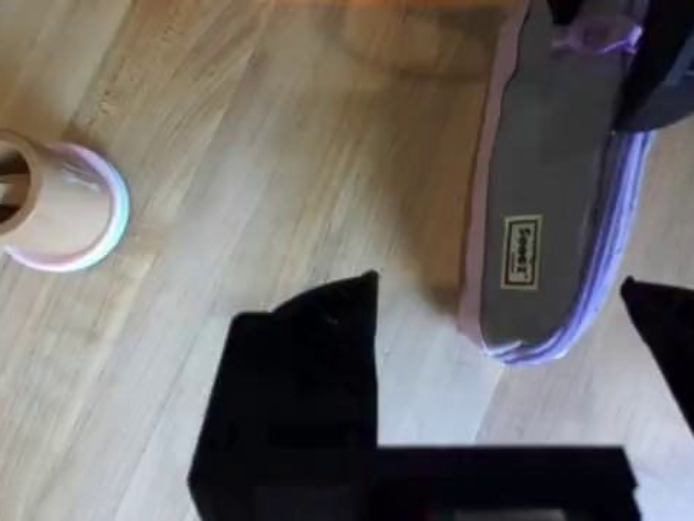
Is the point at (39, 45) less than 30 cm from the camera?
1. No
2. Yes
1.
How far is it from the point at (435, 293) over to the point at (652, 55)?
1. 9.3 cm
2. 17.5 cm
2.
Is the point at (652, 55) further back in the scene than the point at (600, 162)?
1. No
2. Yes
1.
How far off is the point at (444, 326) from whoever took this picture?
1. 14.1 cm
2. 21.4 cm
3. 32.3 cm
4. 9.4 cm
3.
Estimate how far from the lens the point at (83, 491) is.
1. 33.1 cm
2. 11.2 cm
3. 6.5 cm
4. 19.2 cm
1.
